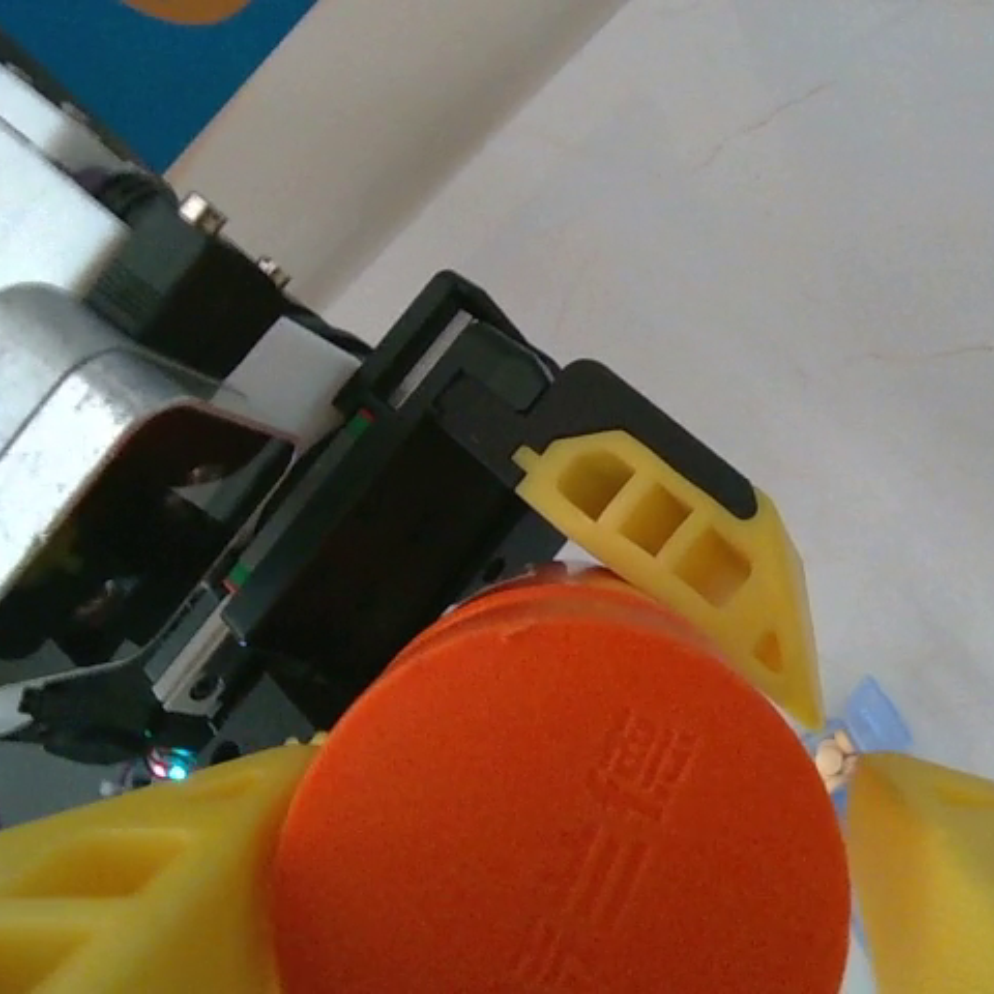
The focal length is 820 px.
> How far must the fingertips go to be at the orange cap seen at (558, 816)? Answer in m.
0.031
> What lateral offset do the fingertips have to make up to be aligned with the containers seen at (872, 717)? Answer in m. Use signs: + is right.
0.110
> gripper pushed 0.4m where it points... still short of the containers seen at (872, 717)? Write 1 for yes and 0 for no.
0
